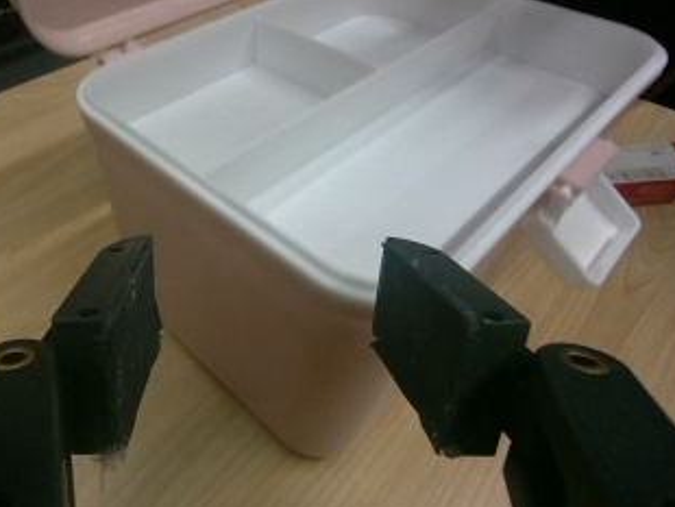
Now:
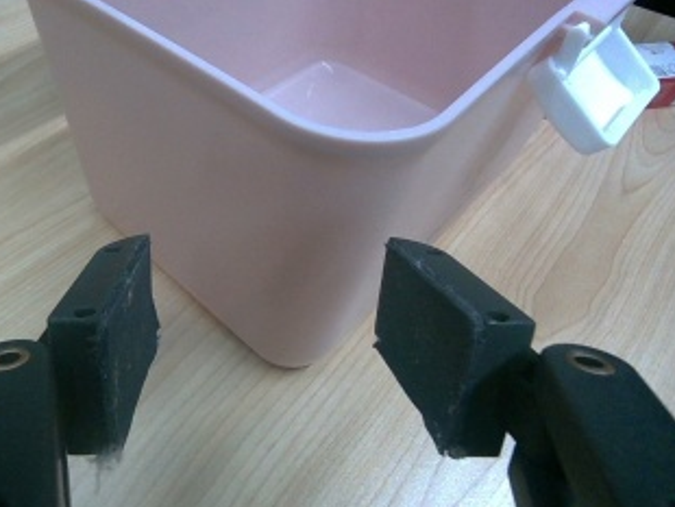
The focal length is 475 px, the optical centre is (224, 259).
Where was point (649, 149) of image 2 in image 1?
[652, 246]
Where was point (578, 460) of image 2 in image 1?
on the gripper
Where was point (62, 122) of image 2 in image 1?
[104, 207]
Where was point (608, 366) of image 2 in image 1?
on the gripper
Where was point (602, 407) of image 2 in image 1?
on the gripper
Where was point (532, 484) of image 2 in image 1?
on the gripper
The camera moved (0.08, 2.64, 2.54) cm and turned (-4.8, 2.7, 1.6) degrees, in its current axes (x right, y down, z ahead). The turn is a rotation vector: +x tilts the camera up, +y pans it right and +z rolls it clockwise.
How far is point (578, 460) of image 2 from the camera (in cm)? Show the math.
In image 1: it moves with the camera, so can't triangulate
Depth ≈ 5.5 cm
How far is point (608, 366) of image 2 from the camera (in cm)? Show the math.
In image 1: it moves with the camera, so can't triangulate
Depth ≈ 6.6 cm
